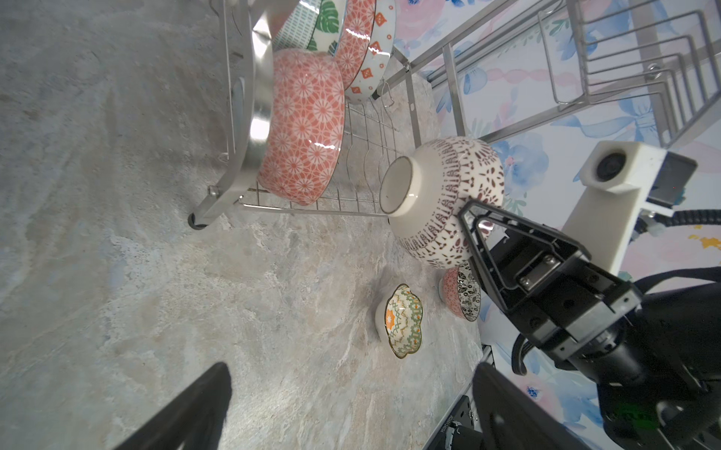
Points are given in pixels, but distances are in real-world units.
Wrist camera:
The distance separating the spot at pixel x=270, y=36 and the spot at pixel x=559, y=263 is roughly 22.6 cm.
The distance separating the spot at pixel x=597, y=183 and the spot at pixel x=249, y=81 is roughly 24.3 cm.
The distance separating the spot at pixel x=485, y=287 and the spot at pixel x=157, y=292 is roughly 26.7 cm.
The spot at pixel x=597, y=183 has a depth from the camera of 18.5 cm.
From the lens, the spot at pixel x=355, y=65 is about 25.0 cm away.
